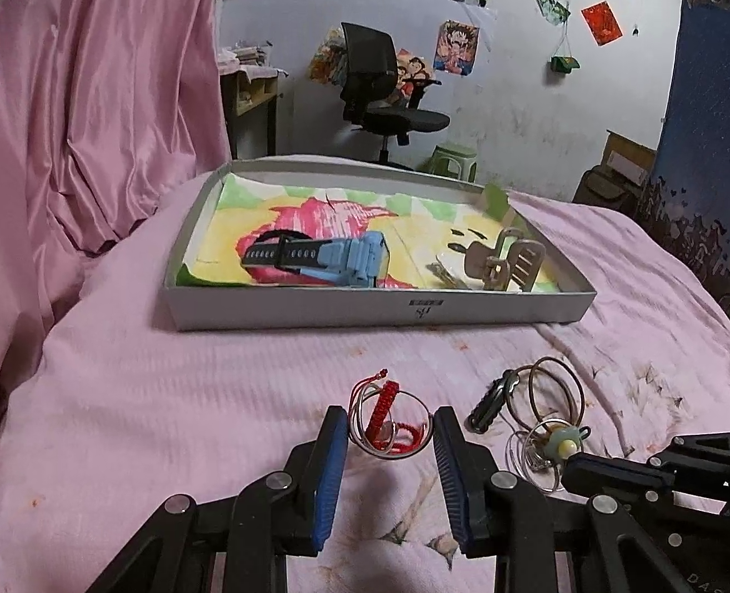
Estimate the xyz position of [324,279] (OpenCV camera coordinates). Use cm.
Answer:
(-2.6, -1.1, 21.7)

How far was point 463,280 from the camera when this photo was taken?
0.284 m

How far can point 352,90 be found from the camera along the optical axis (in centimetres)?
146.8

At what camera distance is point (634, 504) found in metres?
0.094

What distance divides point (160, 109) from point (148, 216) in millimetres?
380

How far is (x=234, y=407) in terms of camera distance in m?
0.155

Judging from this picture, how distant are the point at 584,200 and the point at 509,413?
5.290 feet

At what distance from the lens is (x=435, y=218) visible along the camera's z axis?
392mm

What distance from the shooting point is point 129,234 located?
1.728 feet

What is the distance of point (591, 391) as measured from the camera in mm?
205

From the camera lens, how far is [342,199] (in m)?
0.391

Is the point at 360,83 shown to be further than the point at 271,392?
Yes

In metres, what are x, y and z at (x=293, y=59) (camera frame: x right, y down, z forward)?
(-0.442, -1.408, 1.631)

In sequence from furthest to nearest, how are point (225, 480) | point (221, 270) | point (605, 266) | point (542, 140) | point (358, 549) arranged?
point (542, 140)
point (605, 266)
point (221, 270)
point (225, 480)
point (358, 549)

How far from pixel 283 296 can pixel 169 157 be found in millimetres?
782

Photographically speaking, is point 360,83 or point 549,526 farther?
point 360,83

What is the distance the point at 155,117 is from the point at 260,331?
2.777 feet

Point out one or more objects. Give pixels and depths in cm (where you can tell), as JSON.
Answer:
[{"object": "office chair", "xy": [385, 88]}, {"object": "pink curtain", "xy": [90, 110]}, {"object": "green stool", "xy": [454, 157], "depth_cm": 189.2}, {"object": "beige clip", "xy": [507, 265], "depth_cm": 24.6}, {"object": "blue watch", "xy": [335, 262], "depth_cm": 21.2}, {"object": "grey box tray", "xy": [385, 315], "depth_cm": 22.2}]
